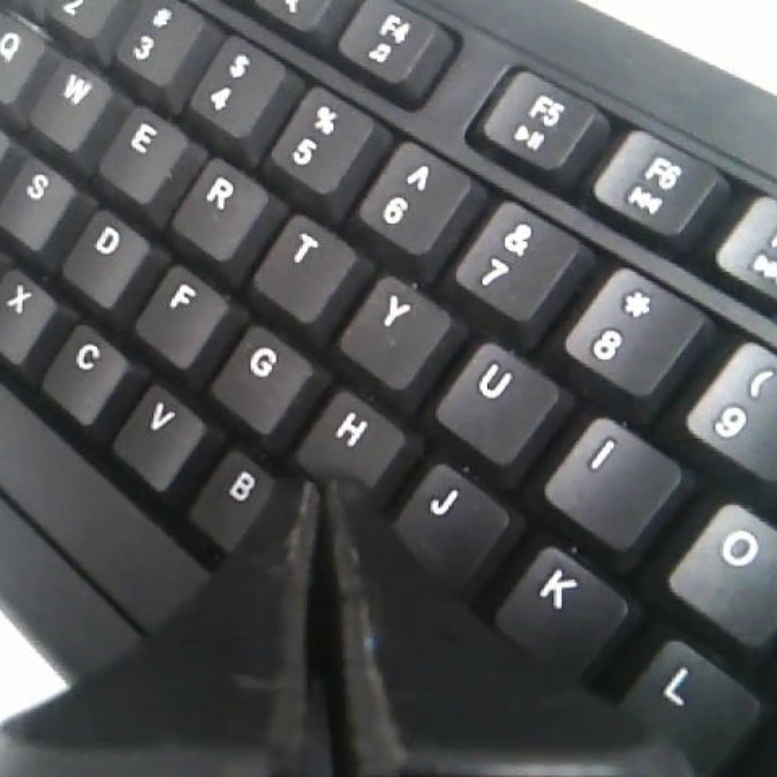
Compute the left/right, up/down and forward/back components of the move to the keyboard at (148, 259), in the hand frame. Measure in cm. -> You'd move 3.0 cm to the left, 4.0 cm up and 3.9 cm forward.
